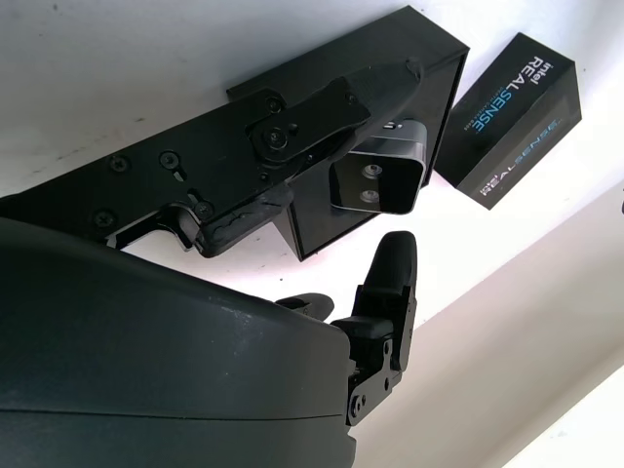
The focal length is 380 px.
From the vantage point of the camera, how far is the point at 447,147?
0.245 m

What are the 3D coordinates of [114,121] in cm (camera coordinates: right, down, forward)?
(-7.2, -4.0, 13.3)

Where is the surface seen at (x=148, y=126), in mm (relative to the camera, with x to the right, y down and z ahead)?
(-63, -40, 141)

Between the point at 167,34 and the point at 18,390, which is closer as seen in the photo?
the point at 18,390

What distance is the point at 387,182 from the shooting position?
0.160 m

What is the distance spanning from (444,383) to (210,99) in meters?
1.022

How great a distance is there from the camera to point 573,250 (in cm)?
108.4

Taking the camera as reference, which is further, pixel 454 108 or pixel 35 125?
pixel 454 108

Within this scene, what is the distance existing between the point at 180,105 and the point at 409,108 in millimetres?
88

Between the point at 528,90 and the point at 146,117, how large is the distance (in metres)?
0.206

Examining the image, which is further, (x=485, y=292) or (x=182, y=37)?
(x=485, y=292)

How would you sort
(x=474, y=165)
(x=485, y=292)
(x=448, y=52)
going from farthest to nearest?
1. (x=485, y=292)
2. (x=474, y=165)
3. (x=448, y=52)

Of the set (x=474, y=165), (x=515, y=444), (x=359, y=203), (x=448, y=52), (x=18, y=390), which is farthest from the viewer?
(x=515, y=444)

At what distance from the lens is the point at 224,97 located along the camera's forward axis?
0.149m

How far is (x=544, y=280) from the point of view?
41.74 inches

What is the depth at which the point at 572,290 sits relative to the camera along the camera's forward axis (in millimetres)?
1037

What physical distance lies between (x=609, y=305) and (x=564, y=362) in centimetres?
20.4

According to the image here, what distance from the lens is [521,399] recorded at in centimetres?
94.3

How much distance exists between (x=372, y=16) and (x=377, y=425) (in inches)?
40.30

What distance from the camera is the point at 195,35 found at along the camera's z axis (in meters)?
0.127

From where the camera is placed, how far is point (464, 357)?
1.011 meters

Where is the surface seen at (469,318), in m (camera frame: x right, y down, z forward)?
(0.411, 0.228, 1.050)

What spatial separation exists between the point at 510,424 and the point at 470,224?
28.94 inches
